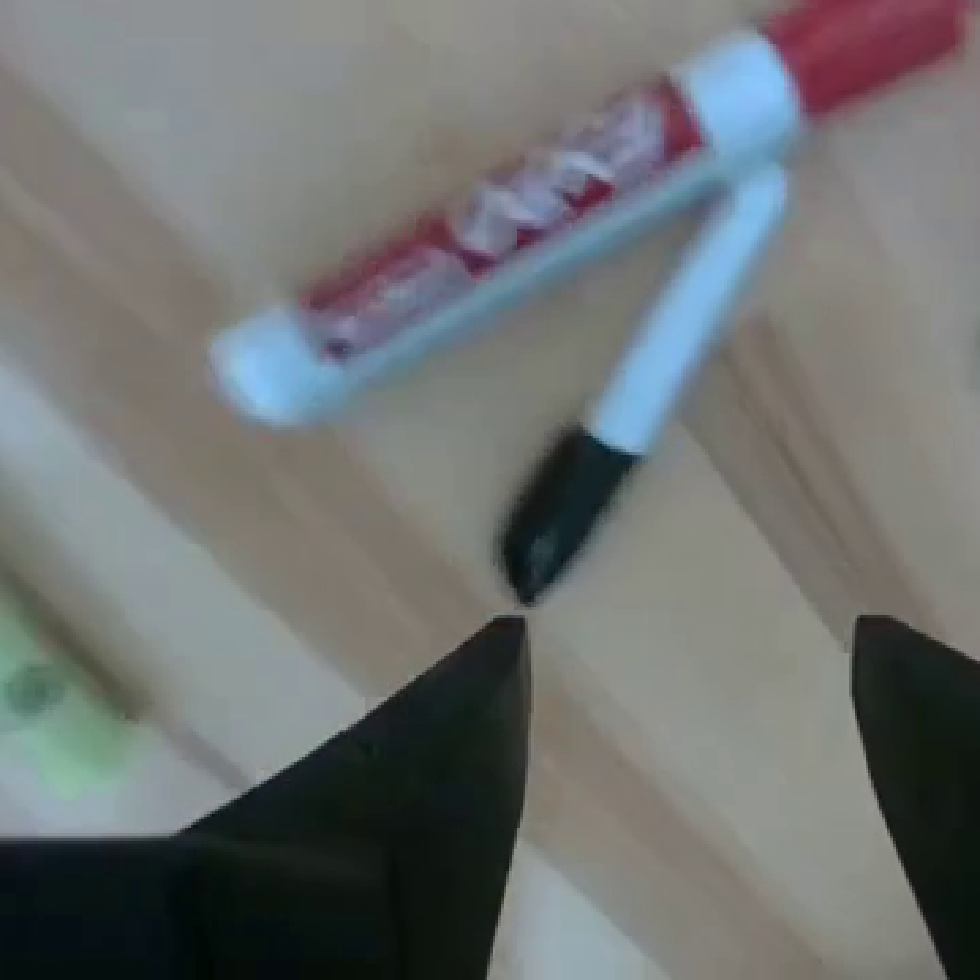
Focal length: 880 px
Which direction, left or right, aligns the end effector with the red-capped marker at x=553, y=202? Left
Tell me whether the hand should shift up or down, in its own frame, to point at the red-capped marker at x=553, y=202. Up
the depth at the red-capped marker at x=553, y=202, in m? ~0.123 metres
